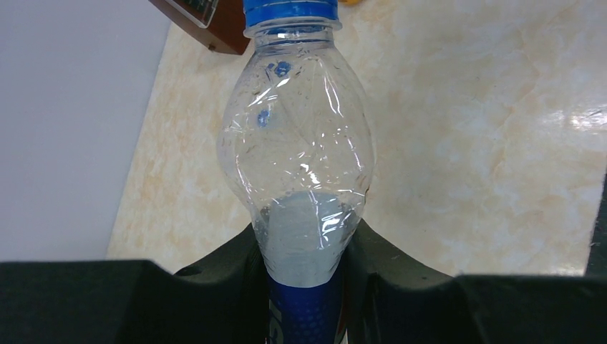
### From this vantage point, how far off is the spot at pixel [484, 21]?
a) 0.127 m
b) 0.276 m
c) 0.027 m
d) 0.058 m
b

### Could you tell me how far apart the spot at pixel [526, 216] and the spot at pixel [368, 78] really are?
a) 0.413 m
b) 0.198 m
c) 0.095 m
b

### Quick check: how far is the spot at pixel [484, 21] from the spot at pixel [255, 169]?
a) 0.168 m
b) 0.289 m
b

